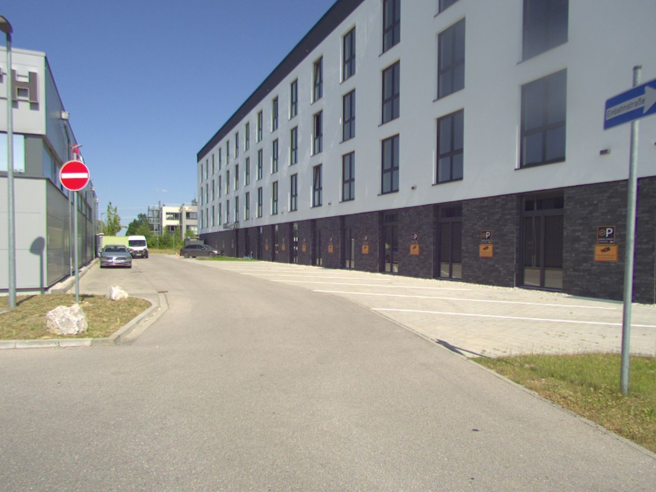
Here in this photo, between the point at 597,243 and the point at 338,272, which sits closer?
the point at 597,243

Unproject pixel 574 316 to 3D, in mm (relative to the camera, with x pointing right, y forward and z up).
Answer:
(4514, 8572, -1257)

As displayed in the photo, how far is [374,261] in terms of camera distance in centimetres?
2200

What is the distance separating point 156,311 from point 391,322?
4.82 m

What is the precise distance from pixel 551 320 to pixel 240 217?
39.2 m

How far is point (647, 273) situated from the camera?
10.9 meters

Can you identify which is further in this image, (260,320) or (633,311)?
(633,311)

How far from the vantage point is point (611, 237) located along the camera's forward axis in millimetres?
11709

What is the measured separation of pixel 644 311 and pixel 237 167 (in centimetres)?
4077

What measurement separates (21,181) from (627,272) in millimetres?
16039

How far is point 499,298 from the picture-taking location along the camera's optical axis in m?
11.6

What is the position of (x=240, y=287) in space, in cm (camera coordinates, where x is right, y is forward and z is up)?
(-296, 1551, -135)

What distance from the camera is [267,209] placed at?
37306 millimetres

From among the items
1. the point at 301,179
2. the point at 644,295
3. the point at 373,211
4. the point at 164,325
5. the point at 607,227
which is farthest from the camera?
the point at 301,179

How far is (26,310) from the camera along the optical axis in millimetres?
8922

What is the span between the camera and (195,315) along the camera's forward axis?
9.04 m

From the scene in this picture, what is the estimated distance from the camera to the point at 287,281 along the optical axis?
17.3 m

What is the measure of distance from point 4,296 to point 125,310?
4.97m

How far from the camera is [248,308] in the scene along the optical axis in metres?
9.98

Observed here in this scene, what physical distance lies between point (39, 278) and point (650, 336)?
1425cm

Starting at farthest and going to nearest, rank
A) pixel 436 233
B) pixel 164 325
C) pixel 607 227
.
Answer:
pixel 436 233 → pixel 607 227 → pixel 164 325

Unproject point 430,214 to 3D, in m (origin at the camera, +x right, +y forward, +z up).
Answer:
(3.99, 18.23, 1.20)

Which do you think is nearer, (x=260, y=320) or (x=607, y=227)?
(x=260, y=320)
